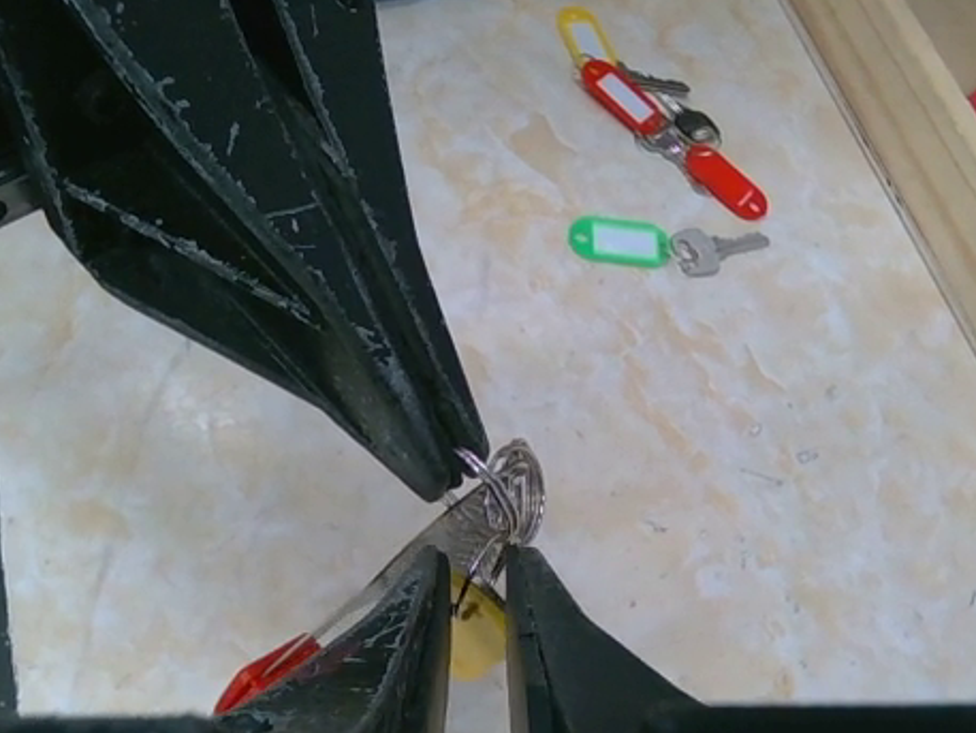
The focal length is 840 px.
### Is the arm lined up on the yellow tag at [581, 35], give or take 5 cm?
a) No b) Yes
a)

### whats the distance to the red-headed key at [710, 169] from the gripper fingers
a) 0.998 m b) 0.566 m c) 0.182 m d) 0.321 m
d)

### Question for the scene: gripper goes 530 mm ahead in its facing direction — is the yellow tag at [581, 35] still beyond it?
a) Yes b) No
b)

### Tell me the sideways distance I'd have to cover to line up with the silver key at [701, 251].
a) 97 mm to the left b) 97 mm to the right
b)

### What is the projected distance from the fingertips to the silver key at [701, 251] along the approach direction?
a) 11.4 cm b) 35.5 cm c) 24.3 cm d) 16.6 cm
c)

